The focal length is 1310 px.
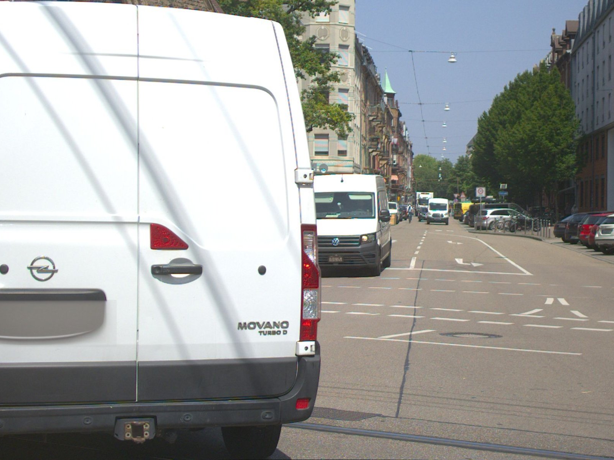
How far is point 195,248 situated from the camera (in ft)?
21.3

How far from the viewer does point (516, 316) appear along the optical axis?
19.8 meters

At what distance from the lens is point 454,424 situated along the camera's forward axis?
9240mm

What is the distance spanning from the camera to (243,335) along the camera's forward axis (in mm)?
6586

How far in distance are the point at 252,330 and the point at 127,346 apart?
638 mm

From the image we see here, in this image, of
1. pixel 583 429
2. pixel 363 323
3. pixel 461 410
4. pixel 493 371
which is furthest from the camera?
pixel 363 323

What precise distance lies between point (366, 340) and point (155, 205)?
9169 millimetres

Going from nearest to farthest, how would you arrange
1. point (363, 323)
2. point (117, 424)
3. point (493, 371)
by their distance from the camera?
point (117, 424) → point (493, 371) → point (363, 323)

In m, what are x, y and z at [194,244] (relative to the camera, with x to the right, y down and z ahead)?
(-0.55, 0.07, 6.48)

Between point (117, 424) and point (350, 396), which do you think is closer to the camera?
point (117, 424)

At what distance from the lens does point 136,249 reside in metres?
6.41

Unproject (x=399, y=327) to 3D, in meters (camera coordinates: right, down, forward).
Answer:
(1.21, 1.27, 17.26)

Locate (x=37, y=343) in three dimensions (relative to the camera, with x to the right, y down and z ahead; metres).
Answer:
(-1.29, 0.54, 6.31)

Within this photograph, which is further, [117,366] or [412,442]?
[412,442]

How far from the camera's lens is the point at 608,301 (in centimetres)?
2391

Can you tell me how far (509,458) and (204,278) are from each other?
255 centimetres

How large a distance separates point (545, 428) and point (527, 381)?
2863 mm

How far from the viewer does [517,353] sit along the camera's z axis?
46.7ft

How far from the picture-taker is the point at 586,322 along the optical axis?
63.2 ft

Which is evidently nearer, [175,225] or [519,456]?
[175,225]

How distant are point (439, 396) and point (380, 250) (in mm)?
21310

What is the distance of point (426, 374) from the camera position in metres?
12.1

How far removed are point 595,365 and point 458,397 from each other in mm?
3149
